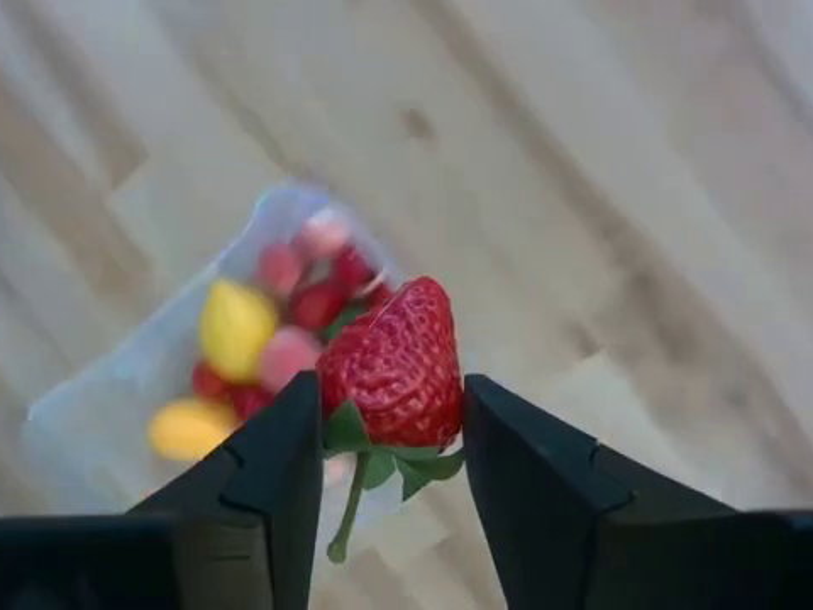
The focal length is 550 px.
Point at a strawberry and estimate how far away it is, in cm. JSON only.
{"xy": [387, 366], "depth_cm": 10.9}
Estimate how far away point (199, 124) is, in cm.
30.9
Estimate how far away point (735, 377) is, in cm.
28.3
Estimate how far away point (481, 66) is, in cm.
27.9
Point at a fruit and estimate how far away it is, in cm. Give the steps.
Location: (237, 324)
Edge pixels: (217, 373), (251, 288)
Size in the image = √((251 - 217)² + (373 - 288)²) = 92 px
Real size ≈ 4.8 cm
Depth = focal length × real size / size in the image = 550 × 4.8 / 92 = 28.7 cm
